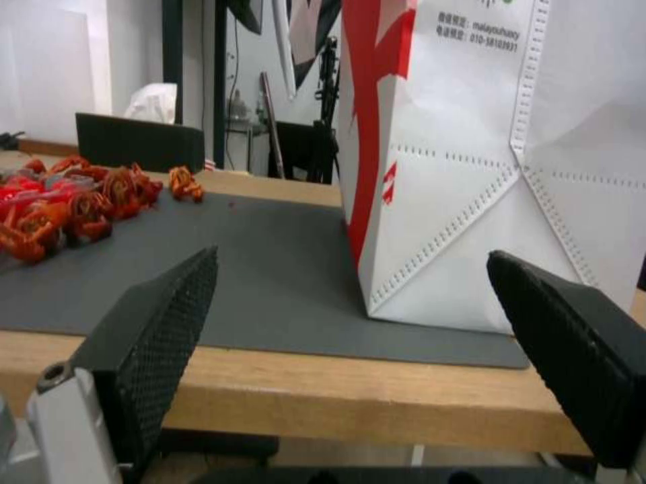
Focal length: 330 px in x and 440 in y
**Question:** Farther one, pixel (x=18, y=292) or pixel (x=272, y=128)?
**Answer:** pixel (x=272, y=128)

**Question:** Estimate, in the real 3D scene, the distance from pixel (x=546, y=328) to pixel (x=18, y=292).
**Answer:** 31.9 cm

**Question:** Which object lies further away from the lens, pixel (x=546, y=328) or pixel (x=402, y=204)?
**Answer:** pixel (x=402, y=204)

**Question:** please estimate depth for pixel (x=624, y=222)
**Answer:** 23.1 cm

